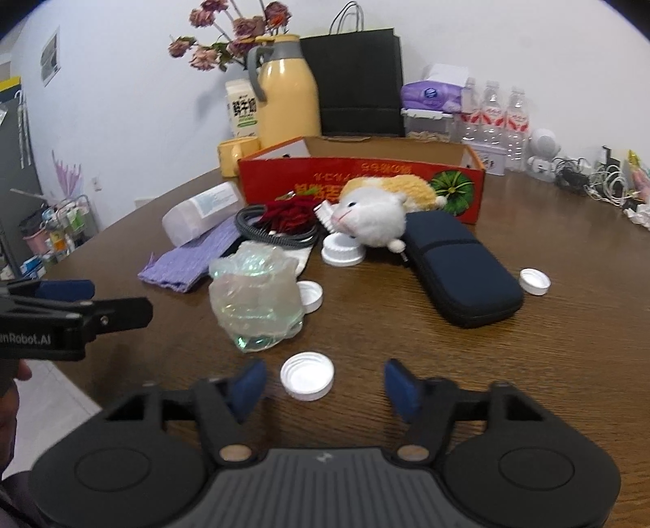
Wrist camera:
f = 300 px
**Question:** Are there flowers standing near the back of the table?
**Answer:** Yes, a bunch of dusky pink flowers stands near the back.

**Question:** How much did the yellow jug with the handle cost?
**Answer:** The photo doesn't show a price for the jug, so I can't tell.

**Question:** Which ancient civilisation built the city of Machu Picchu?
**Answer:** The Inca built Machu Picchu, in what is now Peru.

**Question:** Camera-wise, the crumpled iridescent wrap seen at [256, 301] or the dark zip case seen at [459, 268], which is closer? Tell me briefly.
**Answer:** Closer: the crumpled iridescent wrap

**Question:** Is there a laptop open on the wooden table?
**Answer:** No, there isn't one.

